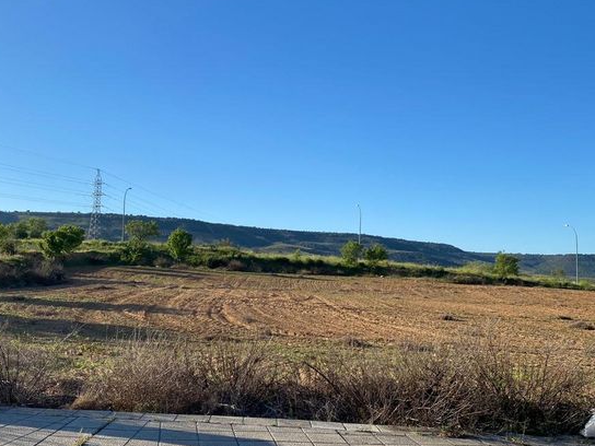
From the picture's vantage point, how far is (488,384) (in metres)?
6.25

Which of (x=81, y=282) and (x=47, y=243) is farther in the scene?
(x=47, y=243)

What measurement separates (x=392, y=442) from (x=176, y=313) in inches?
782

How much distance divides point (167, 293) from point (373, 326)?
16.4 meters

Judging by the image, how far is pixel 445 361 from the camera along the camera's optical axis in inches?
253

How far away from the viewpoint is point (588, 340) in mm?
19849

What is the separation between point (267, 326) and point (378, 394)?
48.8 feet

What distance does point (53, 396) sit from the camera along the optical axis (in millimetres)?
6538

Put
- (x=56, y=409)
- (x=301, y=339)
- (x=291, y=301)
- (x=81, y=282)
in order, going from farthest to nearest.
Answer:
1. (x=81, y=282)
2. (x=291, y=301)
3. (x=301, y=339)
4. (x=56, y=409)

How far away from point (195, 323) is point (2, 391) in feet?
48.4

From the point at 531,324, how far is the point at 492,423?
21.1 metres

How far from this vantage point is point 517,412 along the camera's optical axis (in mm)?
6296

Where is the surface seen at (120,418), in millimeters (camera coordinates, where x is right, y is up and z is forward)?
(-1662, -1836, 5733)

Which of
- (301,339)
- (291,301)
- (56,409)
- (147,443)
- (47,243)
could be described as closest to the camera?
(147,443)

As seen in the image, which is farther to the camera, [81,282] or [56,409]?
[81,282]

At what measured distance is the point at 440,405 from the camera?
6.07 meters

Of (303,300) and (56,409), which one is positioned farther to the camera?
(303,300)

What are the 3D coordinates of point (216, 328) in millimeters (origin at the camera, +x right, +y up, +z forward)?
(-2526, -3266, 18966)

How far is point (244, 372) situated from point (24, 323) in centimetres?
1266

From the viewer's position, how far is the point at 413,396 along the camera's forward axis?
626cm

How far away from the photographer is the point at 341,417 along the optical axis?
21.1 feet

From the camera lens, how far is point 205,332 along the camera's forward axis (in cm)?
1729

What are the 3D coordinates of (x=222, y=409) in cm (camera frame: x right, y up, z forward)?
(-77, -192, 632)
